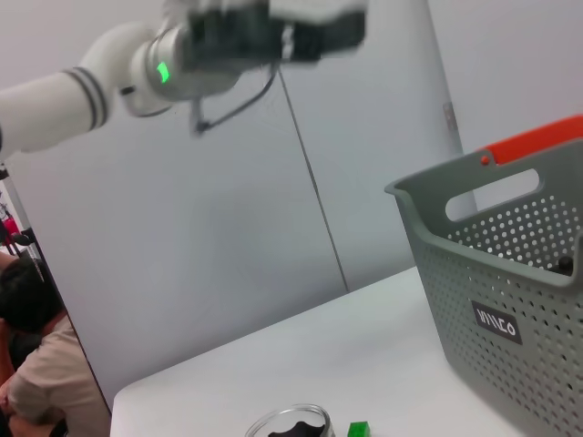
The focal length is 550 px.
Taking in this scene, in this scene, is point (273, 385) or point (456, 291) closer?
point (456, 291)

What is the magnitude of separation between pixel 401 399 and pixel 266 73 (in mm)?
504

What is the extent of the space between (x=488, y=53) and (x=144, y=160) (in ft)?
1.654

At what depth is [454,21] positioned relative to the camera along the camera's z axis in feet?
2.652

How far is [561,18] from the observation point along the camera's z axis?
2.092 feet

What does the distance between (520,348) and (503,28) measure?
49.4 cm

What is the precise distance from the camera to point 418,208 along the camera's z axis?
56.9cm

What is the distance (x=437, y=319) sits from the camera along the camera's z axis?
525mm

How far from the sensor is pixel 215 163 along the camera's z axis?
82.1 cm

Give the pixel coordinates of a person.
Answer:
(32, 346)

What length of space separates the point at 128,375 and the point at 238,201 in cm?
30.4

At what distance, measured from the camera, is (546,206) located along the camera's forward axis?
60.1cm

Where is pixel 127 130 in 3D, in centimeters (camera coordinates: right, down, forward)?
(-23.9, -12.8, 78.2)

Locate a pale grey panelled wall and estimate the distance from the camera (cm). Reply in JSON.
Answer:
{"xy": [274, 228], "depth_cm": 85.8}

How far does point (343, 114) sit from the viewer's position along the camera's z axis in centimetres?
86.1

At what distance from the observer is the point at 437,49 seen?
2.874 feet

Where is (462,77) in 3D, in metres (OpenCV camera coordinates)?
(0.248, -0.216, 0.834)

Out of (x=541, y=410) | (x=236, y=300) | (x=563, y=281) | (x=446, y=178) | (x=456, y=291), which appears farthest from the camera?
(x=236, y=300)

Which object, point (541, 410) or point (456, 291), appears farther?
point (456, 291)
